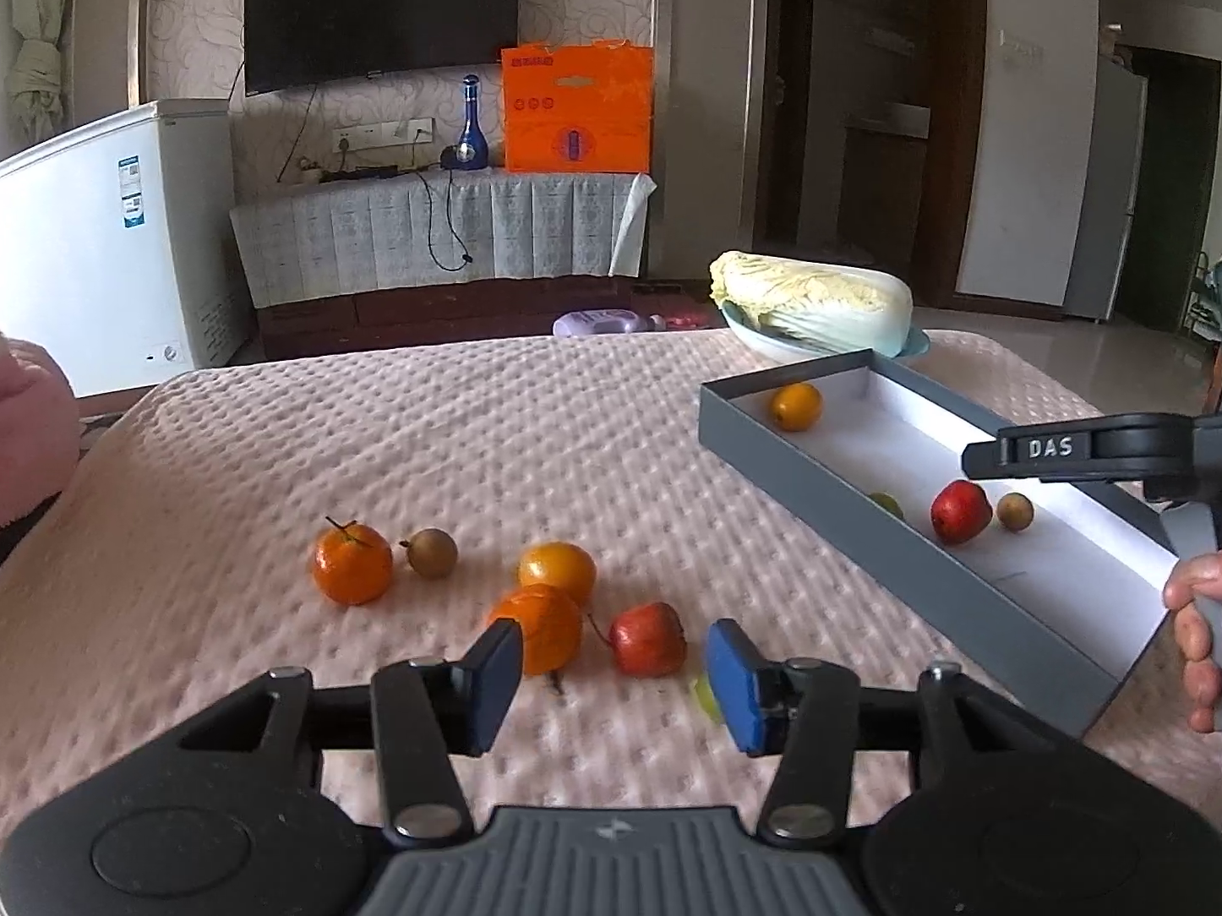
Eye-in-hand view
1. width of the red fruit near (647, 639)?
3.0 cm
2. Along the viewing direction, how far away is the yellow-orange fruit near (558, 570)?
27.4 cm
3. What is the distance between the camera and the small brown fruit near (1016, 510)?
32.4 cm
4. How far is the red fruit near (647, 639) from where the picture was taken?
24.0 cm
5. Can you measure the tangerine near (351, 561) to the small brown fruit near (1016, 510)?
36.5 cm
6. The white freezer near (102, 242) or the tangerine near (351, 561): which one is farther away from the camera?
the white freezer
